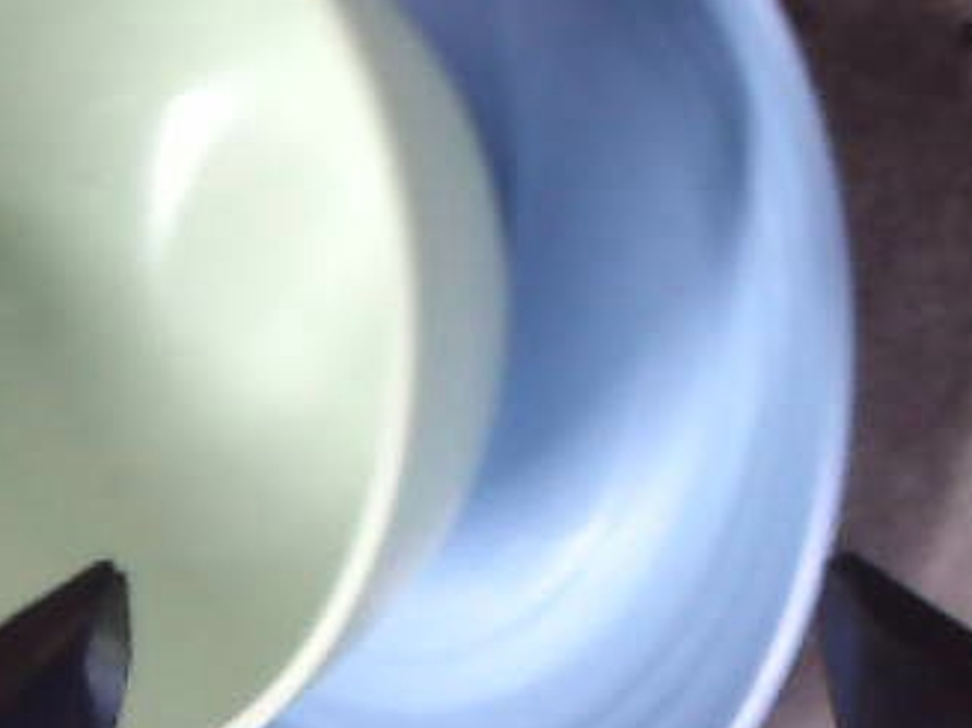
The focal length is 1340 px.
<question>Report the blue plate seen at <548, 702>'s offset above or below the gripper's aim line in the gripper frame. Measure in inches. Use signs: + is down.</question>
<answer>2.7</answer>
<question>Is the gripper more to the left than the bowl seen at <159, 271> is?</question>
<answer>nope</answer>
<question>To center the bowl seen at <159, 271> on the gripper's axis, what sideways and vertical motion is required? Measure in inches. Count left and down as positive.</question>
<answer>2.4, 0.8</answer>
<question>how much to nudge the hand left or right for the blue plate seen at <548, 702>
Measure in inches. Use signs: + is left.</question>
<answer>-0.5</answer>
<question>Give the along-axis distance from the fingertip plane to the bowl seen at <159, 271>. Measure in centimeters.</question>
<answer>14.3</answer>
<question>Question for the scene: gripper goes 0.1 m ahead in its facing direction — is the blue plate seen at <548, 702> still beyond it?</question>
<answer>nope</answer>
